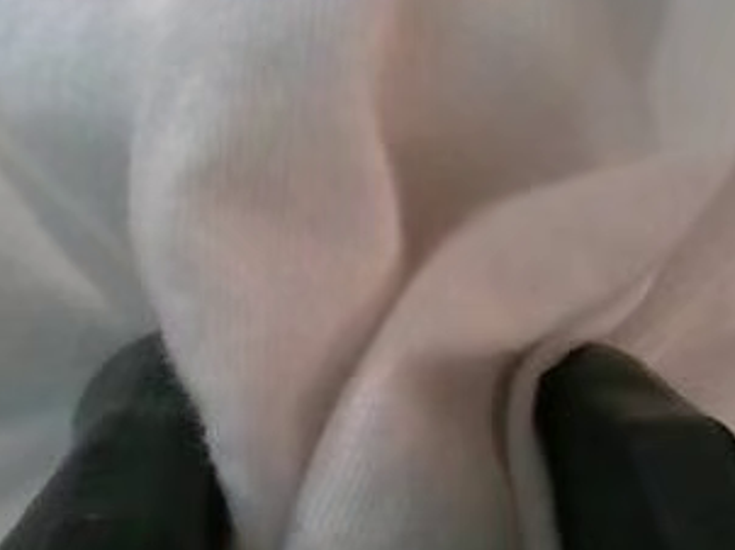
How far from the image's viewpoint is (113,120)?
0.083 metres

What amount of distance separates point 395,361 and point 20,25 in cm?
4.8

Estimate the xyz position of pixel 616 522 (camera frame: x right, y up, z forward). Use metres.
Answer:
(0.017, -0.017, 0.067)

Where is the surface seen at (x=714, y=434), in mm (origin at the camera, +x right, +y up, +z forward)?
(25, -12, 72)

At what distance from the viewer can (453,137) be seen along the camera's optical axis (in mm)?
83

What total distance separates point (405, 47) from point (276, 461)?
34mm

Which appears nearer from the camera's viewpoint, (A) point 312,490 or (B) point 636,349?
(A) point 312,490

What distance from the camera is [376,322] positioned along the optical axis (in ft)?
0.251

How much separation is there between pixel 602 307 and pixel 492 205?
14mm

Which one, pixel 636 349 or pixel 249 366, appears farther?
pixel 636 349

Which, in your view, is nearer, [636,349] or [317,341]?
[317,341]

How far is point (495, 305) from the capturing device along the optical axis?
7.9cm

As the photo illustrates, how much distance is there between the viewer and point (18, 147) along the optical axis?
0.303ft

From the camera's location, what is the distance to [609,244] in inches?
3.36

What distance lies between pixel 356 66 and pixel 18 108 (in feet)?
0.121

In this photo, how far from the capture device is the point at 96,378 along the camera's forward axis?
8.4 centimetres

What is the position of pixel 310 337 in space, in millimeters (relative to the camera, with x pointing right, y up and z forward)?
(-4, -5, 73)

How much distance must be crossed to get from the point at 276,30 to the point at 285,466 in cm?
3.1

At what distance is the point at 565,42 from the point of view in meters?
0.084

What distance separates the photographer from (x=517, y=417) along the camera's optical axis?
0.080 m

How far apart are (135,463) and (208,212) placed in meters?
0.018
